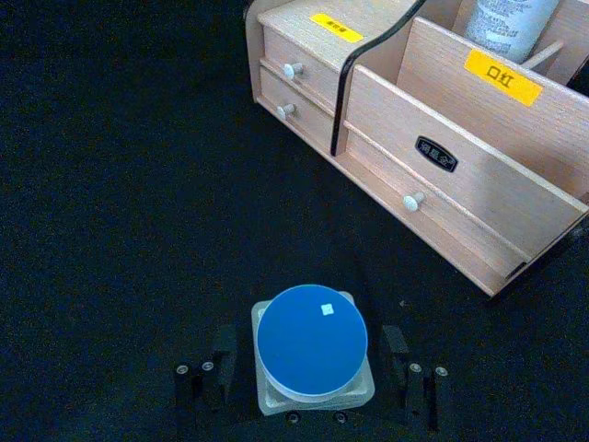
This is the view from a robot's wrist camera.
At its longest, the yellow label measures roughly 51 millimetres.
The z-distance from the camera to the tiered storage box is 212 millimetres.
